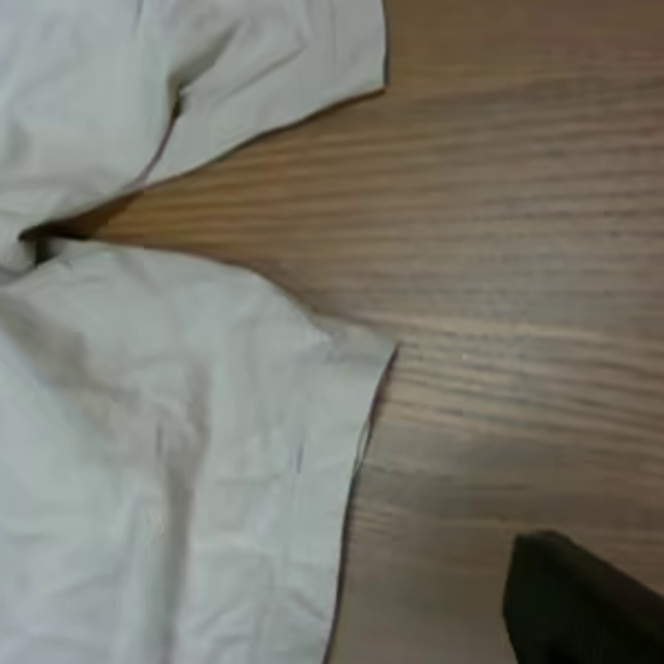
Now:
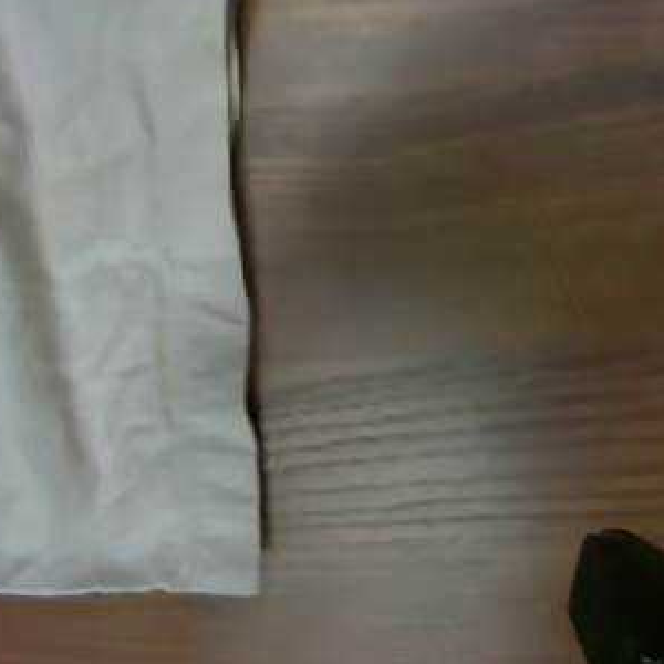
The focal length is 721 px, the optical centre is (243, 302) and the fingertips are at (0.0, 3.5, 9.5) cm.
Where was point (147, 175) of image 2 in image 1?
[286, 494]
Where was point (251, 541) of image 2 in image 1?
out of view
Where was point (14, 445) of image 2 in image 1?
out of view
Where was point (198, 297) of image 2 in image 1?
[298, 592]
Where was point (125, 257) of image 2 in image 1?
[251, 547]
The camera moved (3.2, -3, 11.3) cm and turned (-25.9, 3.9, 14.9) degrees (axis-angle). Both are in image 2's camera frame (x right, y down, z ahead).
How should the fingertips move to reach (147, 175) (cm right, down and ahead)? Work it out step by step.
In image 1: (286, 494)
Lens distortion: small
Corrected for the turn = (286, 494) rotated by (25.9, -3.9, -14.9) degrees = (241, 155)
Shift in x = 241 - 147 = 94 px
Pixels from centre = 241 - 243 = -2 px
Depth = (focal length * move right - pixels from centre * move ahead) / shift = (721 * 3.2 - (-2) * 11.3) / 94 = (2307.2 - (-22.6)) / 94 = 2329.8 / 94 = 24.8 cm
Right of the camera = (x - centre x) * depth / focal length = (147 - 243) * 24.8 / 721 = -3.3 cm
Down from the camera = (y - centre y) * depth / focal length = (175 - 302) * 24.8 / 721 = -4.4 cm
Offset = (right, down, depth) - fingertips = (-3.3, -4.4, 24.8) - (0.0, 3.5, 9.5) = (-3.3, -7.9, 15.3) cm
Would the fingertips close on that exact spot? no
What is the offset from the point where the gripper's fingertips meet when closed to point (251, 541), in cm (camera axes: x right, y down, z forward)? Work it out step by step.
In image 1: out of view, so can't triangulate
Depth ≈ 29.5 cm
Right of the camera = (x - centre x) * depth / focal length = (251 - 243) * 29.5 / 721 = 0.3 cm
Down from the camera = (y - centre y) * depth / focal length = (541 - 302) * 29.5 / 721 = 9.8 cm
Offset = (right, down, depth) - fingertips = (0.3, 9.8, 29.5) - (0.0, 3.5, 9.5) = (0.3, 6.3, 20.0) cm
Would the fingertips close on that exact spot? no
